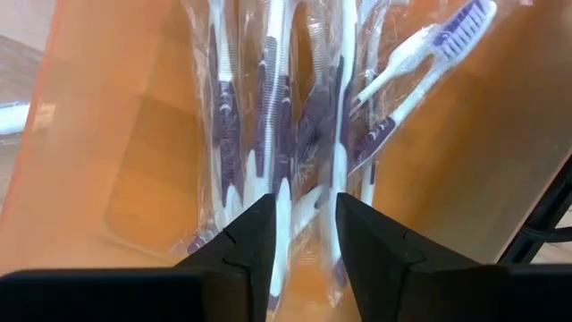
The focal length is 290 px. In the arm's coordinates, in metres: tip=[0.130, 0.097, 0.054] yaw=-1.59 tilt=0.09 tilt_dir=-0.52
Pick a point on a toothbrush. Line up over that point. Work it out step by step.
Toothbrush: pixel (269, 162)
Where the gripper would land: (302, 175)
Gap right in the image: about -0.016 m
Gap up in the image: about 0.012 m
Image right, in the arm's axes = (cos(yaw), sin(yaw)) = (cos(-1.59), sin(-1.59)) = (-0.019, -1.000)
Image up, in the arm's axes = (-sin(yaw), cos(yaw)) = (1.000, -0.019)
Move = gap right * image right + gap up * image up = -0.016 * (-0.019, -1.000) + 0.012 * (1.000, -0.019) = (0.012, 0.016) m
Target = tip + move = (0.130, 0.097) + (0.012, 0.016) = (0.142, 0.113) m
Length of the move = sqrt(0.012^2 + 0.016^2) = 0.02000 m
Lined up already (within 0.02 m)? 0.02000 >= 0.02, so no
